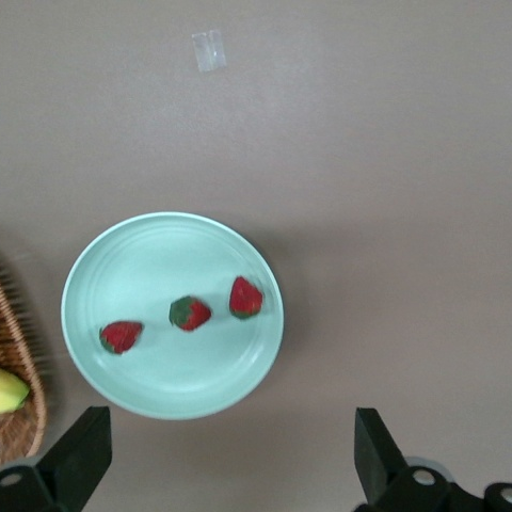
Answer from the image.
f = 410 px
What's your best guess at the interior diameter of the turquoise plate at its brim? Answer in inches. 8 inches
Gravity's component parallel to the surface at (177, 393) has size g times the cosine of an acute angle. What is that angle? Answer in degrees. 62 degrees
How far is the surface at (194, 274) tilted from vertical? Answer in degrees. 89 degrees
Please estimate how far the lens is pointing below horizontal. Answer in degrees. 77 degrees
